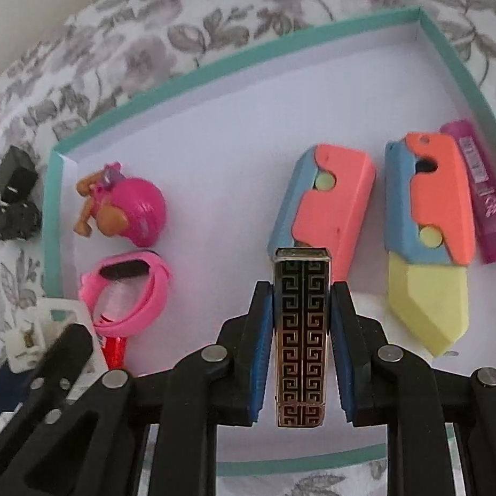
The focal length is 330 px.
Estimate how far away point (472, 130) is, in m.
0.165
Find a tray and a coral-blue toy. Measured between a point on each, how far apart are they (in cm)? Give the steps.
Tray: at (495, 128), depth: about 14.8 cm
Coral-blue toy: at (327, 203), depth: about 15.9 cm
Difference in the image plane: about 9.9 cm
Depth difference = 15.9 - 14.8 = 1.1 cm
Distance = sqrt(difference in the image plane^2 + depth difference^2) = sqrt(9.9^2 + 1.1^2) = 10.0 cm
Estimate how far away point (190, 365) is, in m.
0.070
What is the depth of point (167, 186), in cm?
20.6
